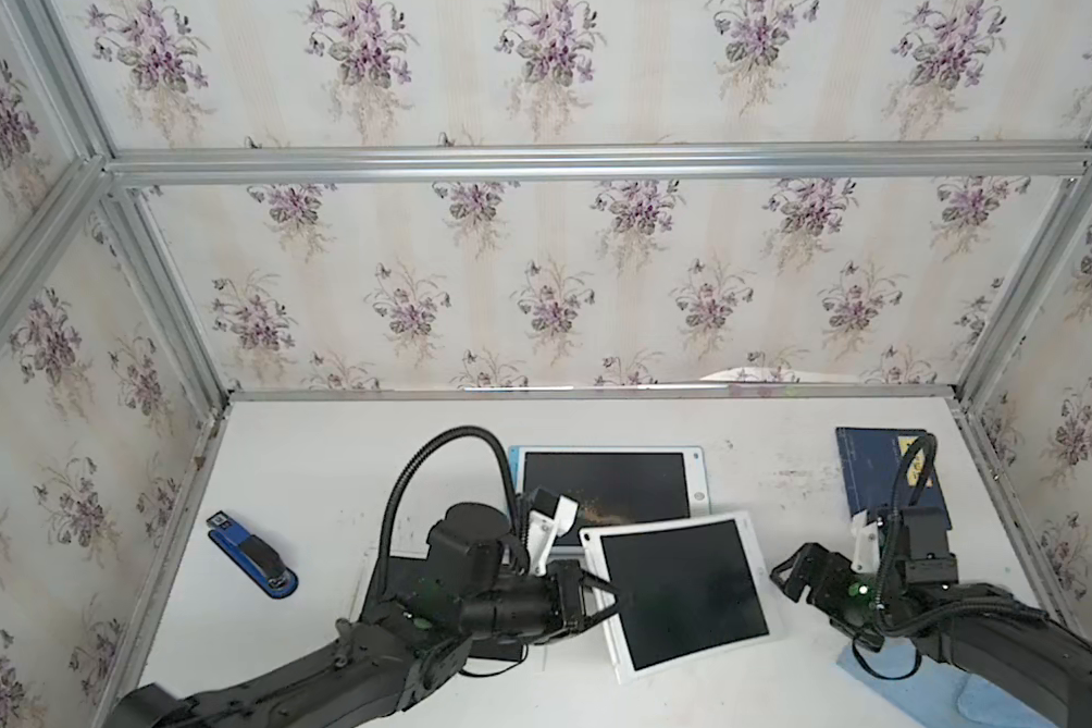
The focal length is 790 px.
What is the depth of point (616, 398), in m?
1.255
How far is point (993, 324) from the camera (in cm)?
118.3
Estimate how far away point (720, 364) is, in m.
1.265
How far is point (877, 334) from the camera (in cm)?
122.0
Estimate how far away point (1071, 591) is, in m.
1.062
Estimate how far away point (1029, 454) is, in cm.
116.6
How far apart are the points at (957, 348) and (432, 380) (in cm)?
82.4
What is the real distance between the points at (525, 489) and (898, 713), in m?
0.549
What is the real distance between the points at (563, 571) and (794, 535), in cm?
48.8
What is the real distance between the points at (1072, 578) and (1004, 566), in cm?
10.3
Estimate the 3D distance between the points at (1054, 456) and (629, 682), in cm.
73.2
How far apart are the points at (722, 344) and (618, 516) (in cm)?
34.7
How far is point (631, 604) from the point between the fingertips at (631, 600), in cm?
0.8
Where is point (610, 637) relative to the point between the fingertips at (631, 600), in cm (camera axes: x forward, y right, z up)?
-1.8, -2.2, -3.3
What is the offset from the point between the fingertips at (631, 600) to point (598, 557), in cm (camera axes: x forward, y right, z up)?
0.6, -3.3, 4.2
